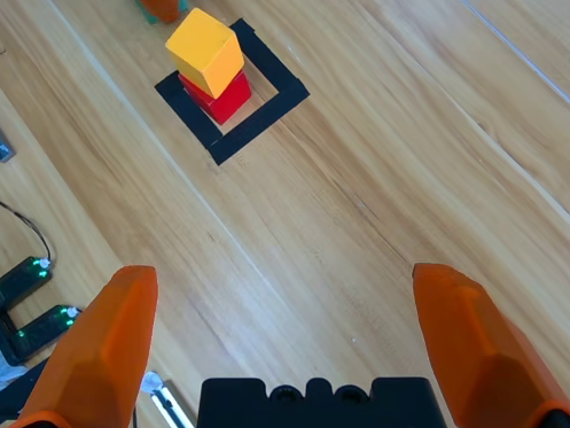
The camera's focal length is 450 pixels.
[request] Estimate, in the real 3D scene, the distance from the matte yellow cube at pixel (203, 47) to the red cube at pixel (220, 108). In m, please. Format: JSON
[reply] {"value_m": 0.062}
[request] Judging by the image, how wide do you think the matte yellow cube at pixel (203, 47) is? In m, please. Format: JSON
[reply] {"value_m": 0.055}
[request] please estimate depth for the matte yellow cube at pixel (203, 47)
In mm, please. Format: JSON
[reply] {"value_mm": 323}
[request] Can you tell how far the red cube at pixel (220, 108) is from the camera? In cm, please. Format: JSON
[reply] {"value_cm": 37.9}
